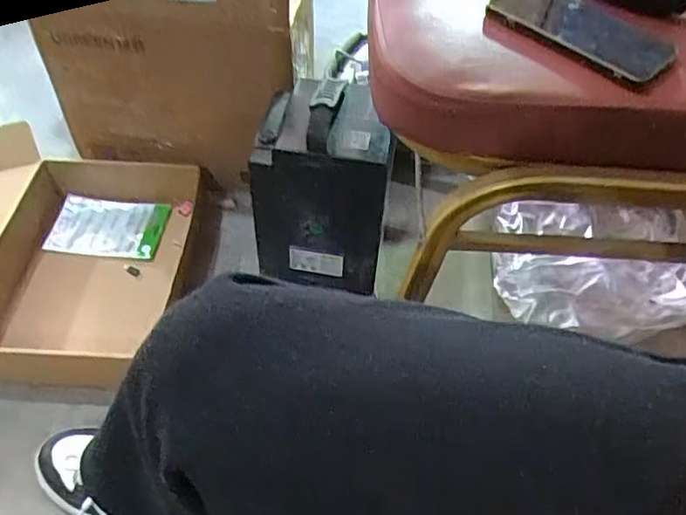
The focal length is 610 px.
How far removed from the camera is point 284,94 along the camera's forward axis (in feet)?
2.666

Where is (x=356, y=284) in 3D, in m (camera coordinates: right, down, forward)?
(0.021, 0.042, 0.939)

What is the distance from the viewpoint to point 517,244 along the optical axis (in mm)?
608

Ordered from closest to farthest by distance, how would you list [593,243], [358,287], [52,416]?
[593,243]
[52,416]
[358,287]

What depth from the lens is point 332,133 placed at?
28.91 inches

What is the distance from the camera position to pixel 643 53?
0.550 metres

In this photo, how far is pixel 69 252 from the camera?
954mm

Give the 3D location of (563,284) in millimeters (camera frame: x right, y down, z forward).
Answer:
(343, 41, 950)

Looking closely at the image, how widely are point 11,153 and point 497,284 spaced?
811 millimetres

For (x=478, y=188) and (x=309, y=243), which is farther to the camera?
(x=309, y=243)

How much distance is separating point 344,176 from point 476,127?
268 mm

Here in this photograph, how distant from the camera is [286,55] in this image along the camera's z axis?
0.799m

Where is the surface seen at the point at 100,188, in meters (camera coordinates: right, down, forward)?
(-0.403, -0.114, 1.017)

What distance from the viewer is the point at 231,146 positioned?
3.276ft

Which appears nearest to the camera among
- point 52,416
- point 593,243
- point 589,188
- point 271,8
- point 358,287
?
point 589,188

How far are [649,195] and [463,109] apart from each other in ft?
0.633

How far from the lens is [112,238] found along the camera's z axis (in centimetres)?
98.4

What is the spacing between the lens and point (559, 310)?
0.948m

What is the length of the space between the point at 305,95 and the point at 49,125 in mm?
615

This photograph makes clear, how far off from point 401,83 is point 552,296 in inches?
21.83

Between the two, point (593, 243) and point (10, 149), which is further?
point (10, 149)

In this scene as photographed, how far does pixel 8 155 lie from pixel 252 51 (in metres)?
0.465

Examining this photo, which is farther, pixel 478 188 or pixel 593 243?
pixel 593 243
